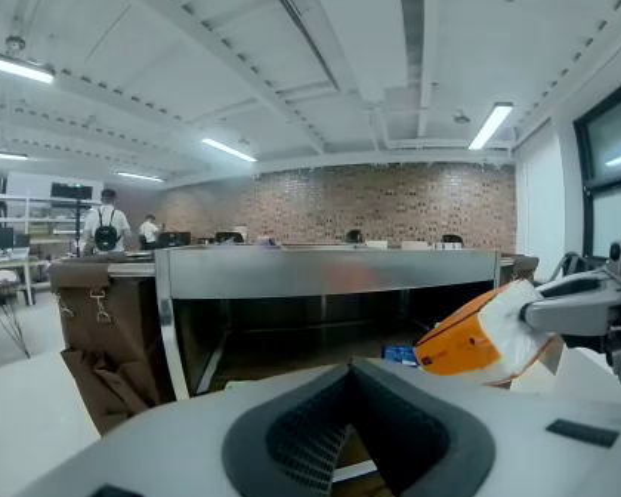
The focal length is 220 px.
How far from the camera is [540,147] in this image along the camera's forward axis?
203.9cm

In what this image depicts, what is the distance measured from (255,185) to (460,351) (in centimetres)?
494.2

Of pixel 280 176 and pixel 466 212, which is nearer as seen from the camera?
pixel 466 212

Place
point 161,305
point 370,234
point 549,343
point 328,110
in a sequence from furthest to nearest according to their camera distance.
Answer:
point 370,234, point 328,110, point 161,305, point 549,343

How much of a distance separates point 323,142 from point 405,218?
6.820 ft

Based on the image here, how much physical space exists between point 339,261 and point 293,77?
272.2cm

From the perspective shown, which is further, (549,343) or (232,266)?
(232,266)

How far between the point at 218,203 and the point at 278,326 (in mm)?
4903

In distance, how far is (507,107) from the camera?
1.521 meters

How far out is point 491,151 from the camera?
2.904 metres

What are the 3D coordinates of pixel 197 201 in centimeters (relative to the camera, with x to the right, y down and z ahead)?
(-280.5, -114.6, 532.4)

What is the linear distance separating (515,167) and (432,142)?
1.604 metres

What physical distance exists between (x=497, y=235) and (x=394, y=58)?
3.248 m

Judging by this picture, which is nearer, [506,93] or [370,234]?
[506,93]

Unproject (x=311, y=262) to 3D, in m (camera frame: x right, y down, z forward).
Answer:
(0.001, 0.023, 0.374)

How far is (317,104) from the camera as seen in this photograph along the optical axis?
2778 millimetres

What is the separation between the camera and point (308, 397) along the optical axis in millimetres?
75

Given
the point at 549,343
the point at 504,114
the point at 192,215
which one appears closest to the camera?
the point at 549,343

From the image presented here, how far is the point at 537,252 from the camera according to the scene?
2.235 m

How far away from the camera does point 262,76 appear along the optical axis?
2.214 m

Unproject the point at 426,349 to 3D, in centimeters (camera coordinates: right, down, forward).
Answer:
(12.1, 10.9, 20.4)

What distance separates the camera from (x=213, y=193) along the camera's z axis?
5121 mm

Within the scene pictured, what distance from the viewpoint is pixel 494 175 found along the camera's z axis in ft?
9.811
